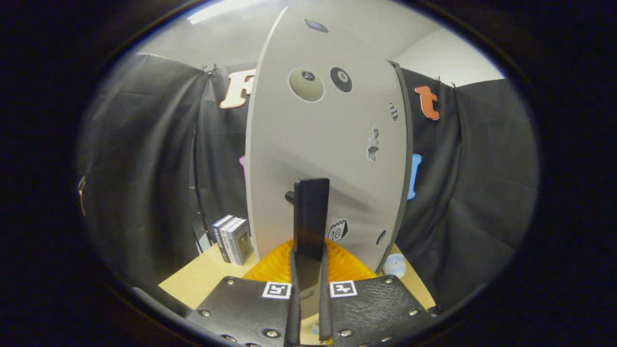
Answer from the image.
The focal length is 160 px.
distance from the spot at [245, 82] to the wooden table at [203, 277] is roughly 1.145 m
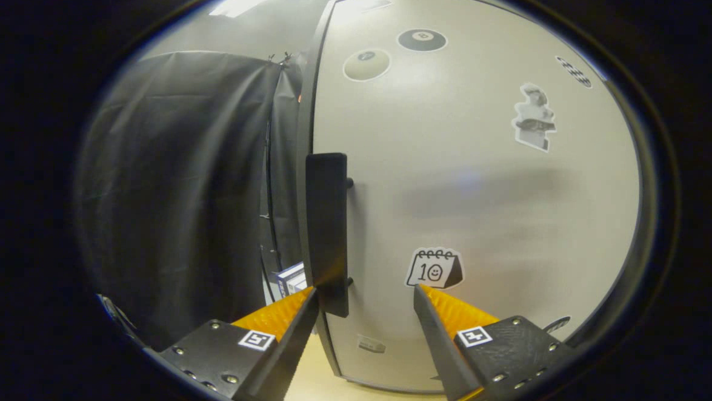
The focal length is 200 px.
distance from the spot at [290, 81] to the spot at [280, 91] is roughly 0.087 m
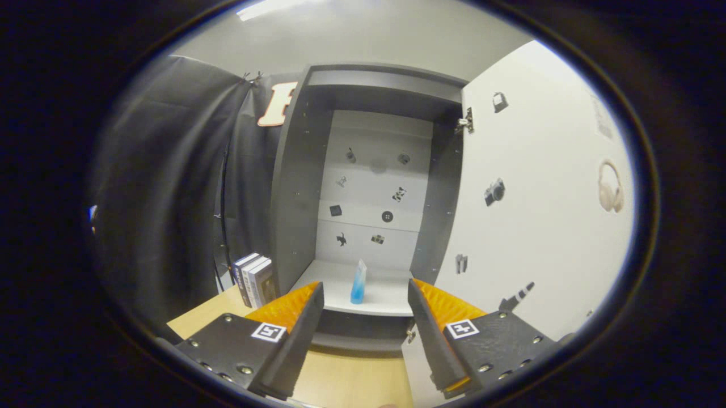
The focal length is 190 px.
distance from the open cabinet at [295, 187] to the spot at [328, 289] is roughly 0.301 m
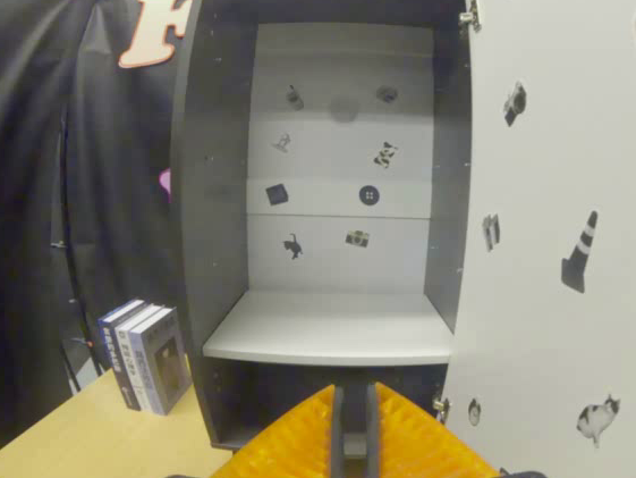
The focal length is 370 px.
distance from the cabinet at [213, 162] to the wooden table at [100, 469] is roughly 0.672 m
